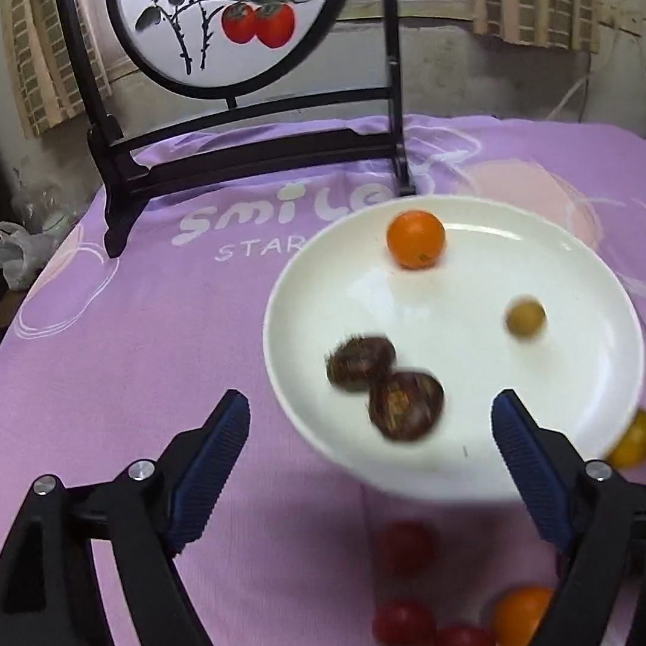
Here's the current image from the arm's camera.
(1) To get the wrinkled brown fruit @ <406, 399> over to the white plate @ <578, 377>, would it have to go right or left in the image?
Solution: Right
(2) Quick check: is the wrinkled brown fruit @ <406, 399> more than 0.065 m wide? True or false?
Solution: False
